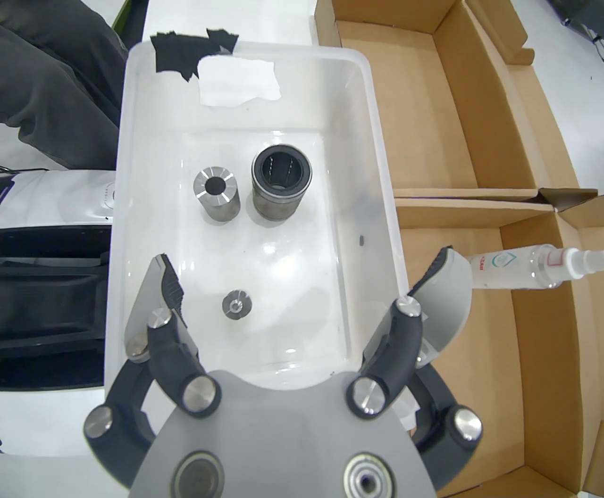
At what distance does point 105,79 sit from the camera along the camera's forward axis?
478 millimetres

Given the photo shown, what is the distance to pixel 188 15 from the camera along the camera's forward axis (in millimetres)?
296

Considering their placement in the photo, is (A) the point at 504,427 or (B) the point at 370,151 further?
(A) the point at 504,427

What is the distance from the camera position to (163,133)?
25.0 centimetres

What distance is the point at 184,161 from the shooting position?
252mm

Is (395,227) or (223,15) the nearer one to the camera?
(395,227)

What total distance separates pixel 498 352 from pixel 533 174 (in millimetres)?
217

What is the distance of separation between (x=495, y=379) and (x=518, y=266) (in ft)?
0.528

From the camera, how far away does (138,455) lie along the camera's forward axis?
59 mm

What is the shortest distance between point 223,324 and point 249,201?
13.3 cm

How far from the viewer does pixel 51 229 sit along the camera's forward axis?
0.436m

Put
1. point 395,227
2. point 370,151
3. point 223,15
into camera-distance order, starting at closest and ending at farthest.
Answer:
point 395,227
point 370,151
point 223,15

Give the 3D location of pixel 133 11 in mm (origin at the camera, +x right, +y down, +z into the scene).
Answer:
(-660, -947, 835)

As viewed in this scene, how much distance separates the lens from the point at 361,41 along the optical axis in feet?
1.057

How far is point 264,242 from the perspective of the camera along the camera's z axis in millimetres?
248

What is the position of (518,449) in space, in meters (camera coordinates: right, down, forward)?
(0.284, 0.263, 0.240)

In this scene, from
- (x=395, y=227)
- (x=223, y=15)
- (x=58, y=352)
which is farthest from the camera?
(x=58, y=352)

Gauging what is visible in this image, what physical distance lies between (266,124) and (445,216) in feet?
0.745

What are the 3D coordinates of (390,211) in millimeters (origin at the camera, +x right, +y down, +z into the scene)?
(72, -22, 167)

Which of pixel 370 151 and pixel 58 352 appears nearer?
pixel 370 151

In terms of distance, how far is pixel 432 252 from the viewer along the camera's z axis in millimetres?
272

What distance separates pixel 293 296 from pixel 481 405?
0.859 feet

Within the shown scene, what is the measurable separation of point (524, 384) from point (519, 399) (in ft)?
0.066
